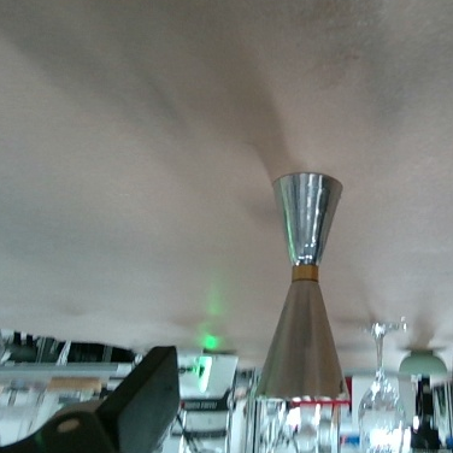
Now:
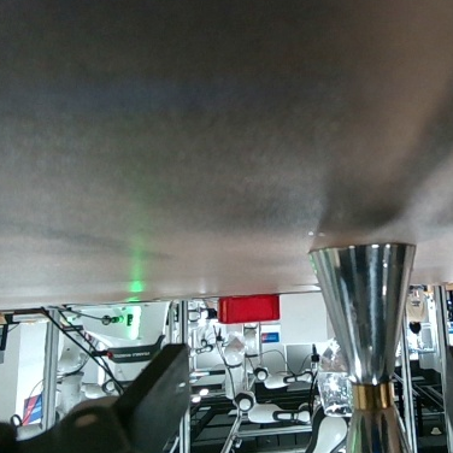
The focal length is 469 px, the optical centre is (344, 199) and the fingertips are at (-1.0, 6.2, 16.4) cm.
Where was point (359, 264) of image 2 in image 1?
[294, 180]
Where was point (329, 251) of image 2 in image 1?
[283, 179]
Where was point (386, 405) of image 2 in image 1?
[310, 279]
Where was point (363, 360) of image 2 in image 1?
[296, 249]
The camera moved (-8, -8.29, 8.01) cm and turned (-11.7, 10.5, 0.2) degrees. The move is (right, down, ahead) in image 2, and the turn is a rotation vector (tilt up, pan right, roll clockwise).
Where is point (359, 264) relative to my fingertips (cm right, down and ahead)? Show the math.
In image 1: (294, 180)
Lens distortion: small
With the camera's turn undone = (294, 180) rotated by (11.7, -10.5, -0.2) degrees = (201, 79)
Disparity in y = 79 - 264 = -185 px
Pixels from centre = 79 - 199 = -120 px
Depth = (focal length * move down - pixels from centre * move ahead) / disparity = (469 * (-8.29) - (-120) * 8.01) / (-185) = (-3888.01 - (-961.2)) / (-185) = -2926.81 / (-185) = 15.8 cm
Right of the camera = (x - centre x) * depth / focal length = (359 - 344) * 15.8 / 469 = 0.5 cm
Down from the camera = (y - centre y) * depth / focal length = (264 - 199) * 15.8 / 469 = 2.2 cm
From the fingertips = (right, down, depth) - fingertips = (0.5, 2.2, 15.8) - (-1.0, 6.2, 16.4) = (1.5, -4.0, -0.6) cm
Would the fingertips close on that exact spot? no
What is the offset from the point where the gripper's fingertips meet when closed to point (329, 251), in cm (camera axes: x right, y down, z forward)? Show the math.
In image 1: (283, 179)
Lens distortion: small
With the camera's turn undone = (283, 179) rotated by (11.7, -10.5, -0.2) degrees = (188, 78)
Disparity in y = 78 - 251 = -173 px
Pixels from centre = 78 - 199 = -121 px
Depth = (focal length * move down - pixels from centre * move ahead) / disparity = (469 * (-8.29) - (-121) * 8.01) / (-173) = (-3888.01 - (-969.21)) / (-173) = -2918.8 / (-173) = 16.9 cm
Right of the camera = (x - centre x) * depth / focal length = (329 - 344) * 16.9 / 469 = -0.5 cm
Down from the camera = (y - centre y) * depth / focal length = (251 - 199) * 16.9 / 469 = 1.9 cm
From the fingertips = (right, down, depth) - fingertips = (-0.5, 1.9, 16.9) - (-1.0, 6.2, 16.4) = (0.5, -4.3, 0.5) cm
Would the fingertips close on that exact spot? no
